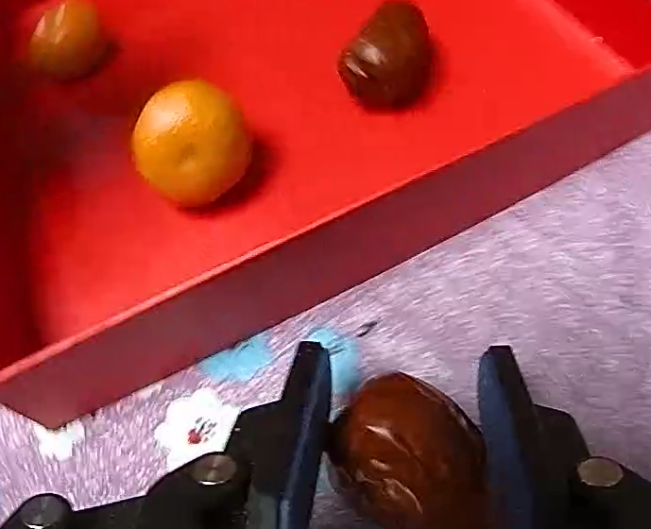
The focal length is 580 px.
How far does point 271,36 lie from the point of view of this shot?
~22 centimetres.
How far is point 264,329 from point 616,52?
~16 centimetres.
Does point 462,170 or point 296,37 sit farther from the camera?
Point 296,37.
